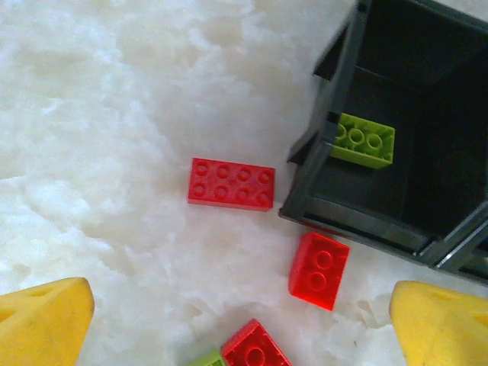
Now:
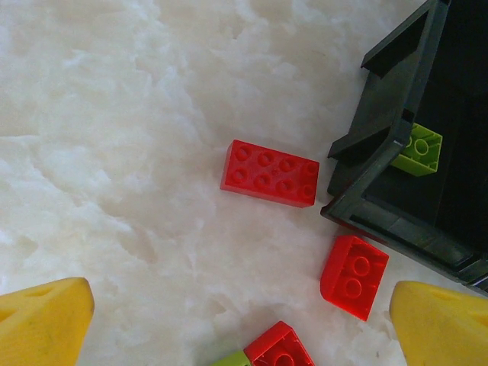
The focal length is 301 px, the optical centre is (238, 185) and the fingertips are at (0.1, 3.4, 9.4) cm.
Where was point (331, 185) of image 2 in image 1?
[291, 187]
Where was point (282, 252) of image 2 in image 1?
[251, 254]
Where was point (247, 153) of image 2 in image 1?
[206, 168]
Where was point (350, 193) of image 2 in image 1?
[297, 192]
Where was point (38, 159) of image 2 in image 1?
[26, 196]
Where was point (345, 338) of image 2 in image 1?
[321, 331]
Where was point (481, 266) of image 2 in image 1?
[439, 247]
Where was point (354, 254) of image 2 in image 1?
[316, 249]
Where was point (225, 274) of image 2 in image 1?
[199, 280]
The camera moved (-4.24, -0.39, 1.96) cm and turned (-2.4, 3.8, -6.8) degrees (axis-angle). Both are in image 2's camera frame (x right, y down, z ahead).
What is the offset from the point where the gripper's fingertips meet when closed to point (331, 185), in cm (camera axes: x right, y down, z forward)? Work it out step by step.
Same point in image 1: (291, 187)
Lens distortion: small
Corrected for the turn = (291, 187) rotated by (2.4, -3.8, 6.8) degrees = (271, 179)
Disparity in x = 271 − 331 = -60 px
Pixels from centre = 271 − 238 = 33 px
Depth = (focal length × move right − pixels from centre × move ahead) / disparity = (301 × (-4.24) − 33 × 1.96) / (-60) = (-1276.24 − 64.68) / (-60) = -1340.92 / (-60) = 22.3 cm
Right of the camera = (x − centre x) × depth / focal length = (331 − 238) × 22.3 / 301 = 6.9 cm
Down from the camera = (y − centre y) × depth / focal length = (185 − 185) × 22.3 / 301 = 0.0 cm
Offset = (right, down, depth) − fingertips = (6.9, 0.0, 22.3) − (0.1, 3.4, 9.4) = (6.8, -3.4, 12.9) cm
Between the fingers? no
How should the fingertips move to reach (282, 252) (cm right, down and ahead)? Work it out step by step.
Same point in image 1: (251, 254)
Lens distortion: small
Corrected for the turn = (251, 254) rotated by (2.4, -3.8, 6.8) degrees = (224, 241)
Disparity in x = 224 − 282 = -58 px
Pixels from centre = 224 − 238 = -14 px
Depth = (focal length × move right − pixels from centre × move ahead) / disparity = (301 × (-4.24) − (-14) × 1.96) / (-58) = (-1276.24 − (-27.44)) / (-58) = -1248.8 / (-58) = 21.5 cm
Right of the camera = (x − centre x) × depth / focal length = (282 − 238) × 21.5 / 301 = 3.1 cm
Down from the camera = (y − centre y) × depth / focal length = (252 − 185) × 21.5 / 301 = 4.8 cm
Offset = (right, down, depth) − fingertips = (3.1, 4.8, 21.5) − (0.1, 3.4, 9.4) = (3.0, 1.4, 12.1) cm
Between the fingers? no
